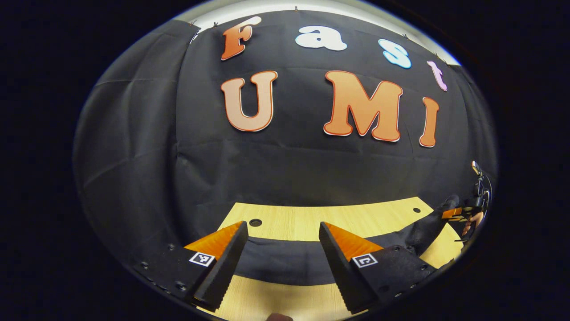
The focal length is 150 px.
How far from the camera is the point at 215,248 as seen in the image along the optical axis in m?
0.082

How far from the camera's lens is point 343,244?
9.2 centimetres

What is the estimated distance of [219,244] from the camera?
0.292 feet

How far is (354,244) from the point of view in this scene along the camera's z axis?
0.088m

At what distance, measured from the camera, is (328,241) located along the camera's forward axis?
0.106 metres

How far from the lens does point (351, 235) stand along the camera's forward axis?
103mm

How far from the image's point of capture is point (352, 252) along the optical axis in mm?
78

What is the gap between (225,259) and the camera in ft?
0.232

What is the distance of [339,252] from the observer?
8.0cm
